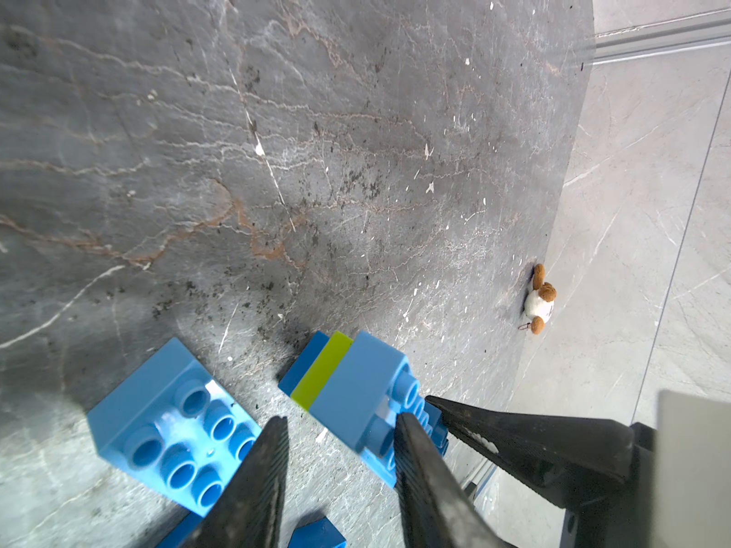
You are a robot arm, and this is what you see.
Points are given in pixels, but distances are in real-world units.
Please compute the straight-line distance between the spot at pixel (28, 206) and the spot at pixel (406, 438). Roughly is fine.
114 millimeters
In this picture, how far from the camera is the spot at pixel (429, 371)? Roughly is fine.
290 millimeters
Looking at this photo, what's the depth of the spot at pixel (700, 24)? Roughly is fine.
531 millimeters
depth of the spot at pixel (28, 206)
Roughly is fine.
68 millimeters
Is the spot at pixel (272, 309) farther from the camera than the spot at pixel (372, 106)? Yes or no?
No
